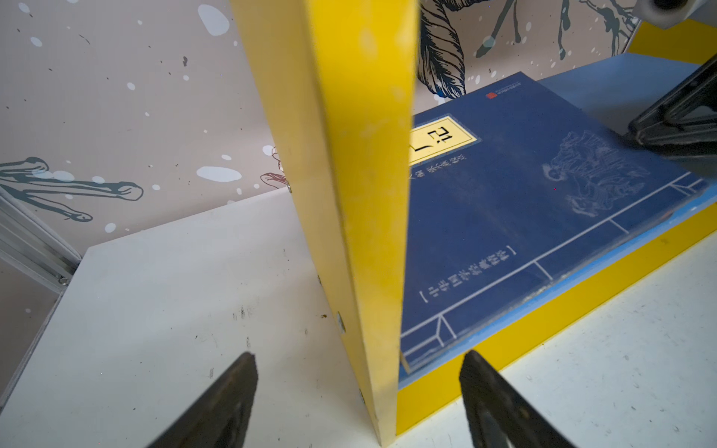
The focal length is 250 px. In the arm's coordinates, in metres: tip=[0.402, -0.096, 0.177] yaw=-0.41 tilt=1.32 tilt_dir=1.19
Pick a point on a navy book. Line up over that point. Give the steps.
Navy book: at (534, 192)
Where the gripper would land: (355, 364)
Gap right in the picture ≈ 0.099 m
Gap up in the picture ≈ 0.071 m
Picture right, in the arm's axes = (cos(yaw), sin(yaw)) = (cos(-0.41), sin(-0.41)) = (0.917, -0.399)
Picture up, in the arm's axes = (-sin(yaw), cos(yaw)) = (0.399, 0.917)
Move = gap right × picture right + gap up × picture up = 0.099 × (0.917, -0.399) + 0.071 × (0.399, 0.917) = (0.119, 0.026) m
Target = tip + move = (0.402, -0.096) + (0.119, 0.026) = (0.521, -0.070) m
Length of the move = √(0.119² + 0.026²) = 0.122 m
Lined up before the move (within 0.02 m)? 0.122 ≥ 0.02, so no
